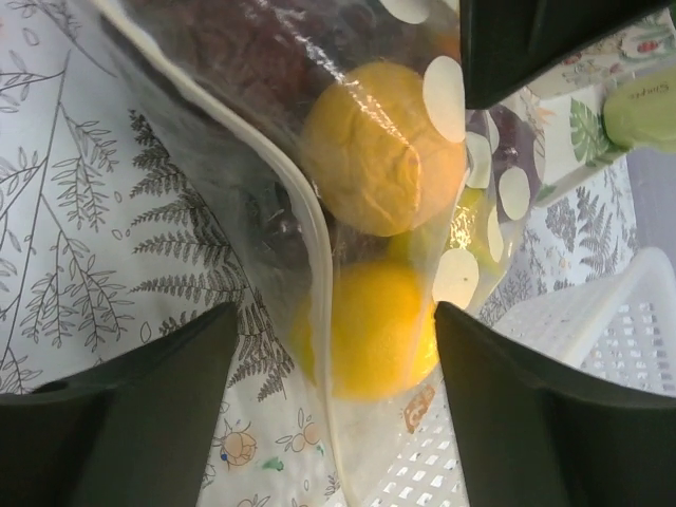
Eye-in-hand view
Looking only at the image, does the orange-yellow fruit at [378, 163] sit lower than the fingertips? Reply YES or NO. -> NO
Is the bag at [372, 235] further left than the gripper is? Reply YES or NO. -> NO
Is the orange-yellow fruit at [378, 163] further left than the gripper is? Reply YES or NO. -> NO
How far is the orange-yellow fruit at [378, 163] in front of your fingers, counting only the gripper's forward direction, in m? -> 0.032 m
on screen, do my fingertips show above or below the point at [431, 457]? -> above
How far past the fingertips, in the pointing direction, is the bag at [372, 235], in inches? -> 0.9 in
